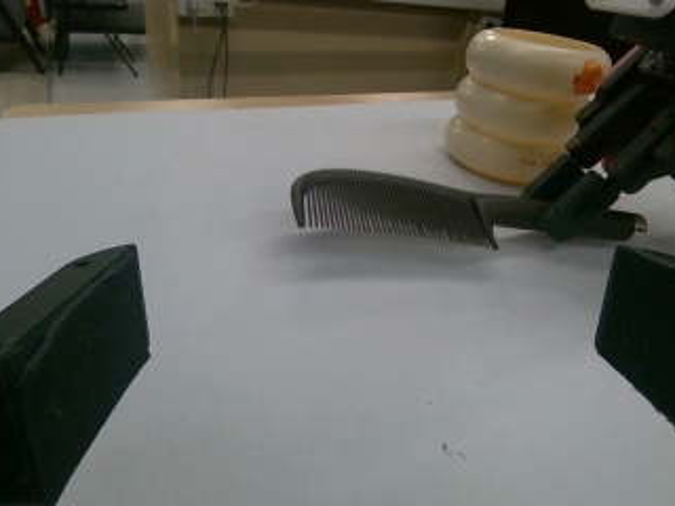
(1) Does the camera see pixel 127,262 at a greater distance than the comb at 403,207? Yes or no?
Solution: no
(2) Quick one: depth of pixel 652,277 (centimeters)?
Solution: 8.3 centimeters
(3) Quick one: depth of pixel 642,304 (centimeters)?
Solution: 8.5 centimeters
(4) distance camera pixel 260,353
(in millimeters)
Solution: 189 millimeters
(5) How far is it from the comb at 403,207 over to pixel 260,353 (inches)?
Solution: 4.6 inches
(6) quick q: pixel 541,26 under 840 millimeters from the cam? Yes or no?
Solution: no
